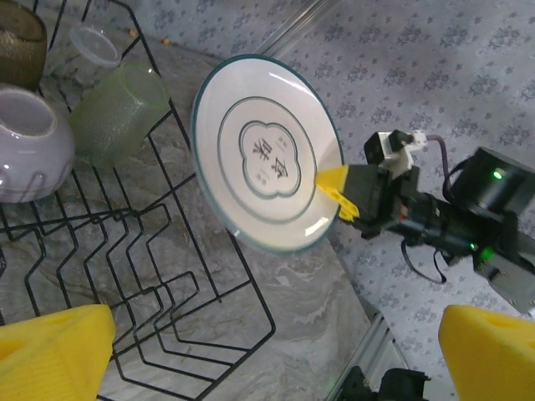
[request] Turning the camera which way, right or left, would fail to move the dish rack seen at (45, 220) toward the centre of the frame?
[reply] right
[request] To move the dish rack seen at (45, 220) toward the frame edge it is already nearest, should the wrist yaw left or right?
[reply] right
